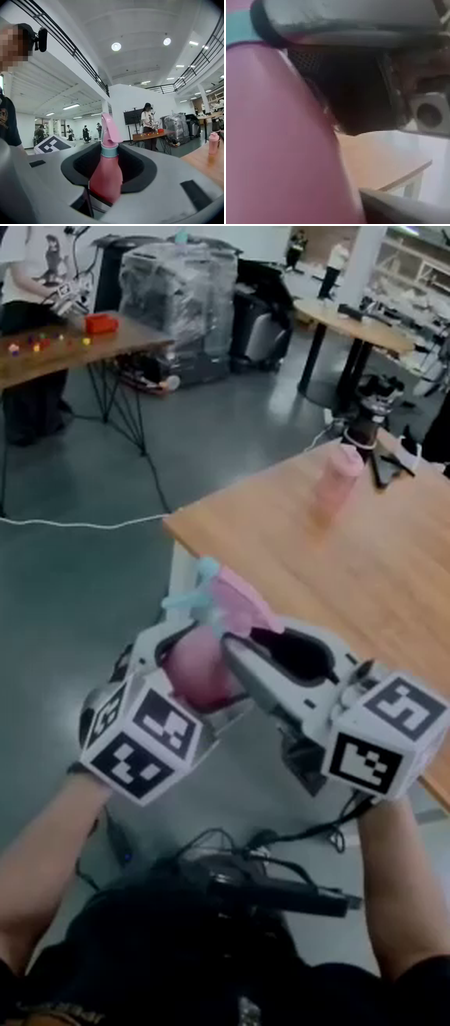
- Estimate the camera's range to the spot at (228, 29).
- 5.5 centimeters
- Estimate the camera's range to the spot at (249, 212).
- 3.7 centimeters
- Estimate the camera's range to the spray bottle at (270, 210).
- 3.9 centimeters
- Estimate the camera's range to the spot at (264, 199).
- 3.9 centimeters
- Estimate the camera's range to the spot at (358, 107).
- 9.9 centimeters
